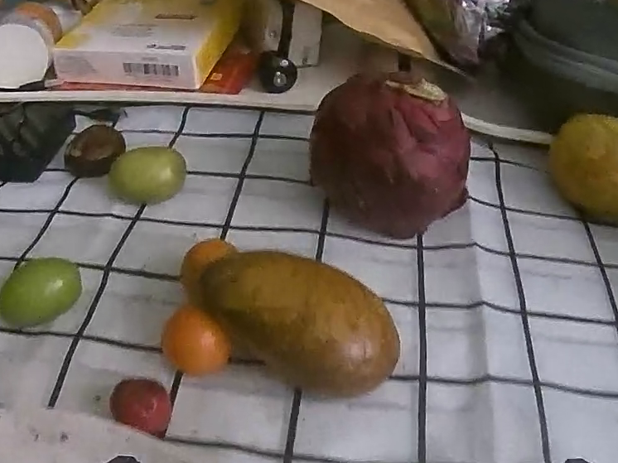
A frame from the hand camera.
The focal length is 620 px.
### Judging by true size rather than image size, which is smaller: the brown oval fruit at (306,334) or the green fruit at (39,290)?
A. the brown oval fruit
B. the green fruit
B.

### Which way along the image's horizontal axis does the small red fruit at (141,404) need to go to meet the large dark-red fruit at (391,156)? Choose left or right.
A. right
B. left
A.

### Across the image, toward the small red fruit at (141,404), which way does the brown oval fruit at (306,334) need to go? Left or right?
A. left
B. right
A.

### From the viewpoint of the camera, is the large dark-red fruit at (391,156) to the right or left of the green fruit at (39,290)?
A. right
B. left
A.

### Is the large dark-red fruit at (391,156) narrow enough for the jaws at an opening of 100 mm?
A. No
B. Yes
B.

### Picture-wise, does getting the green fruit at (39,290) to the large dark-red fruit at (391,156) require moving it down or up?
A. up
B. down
A.

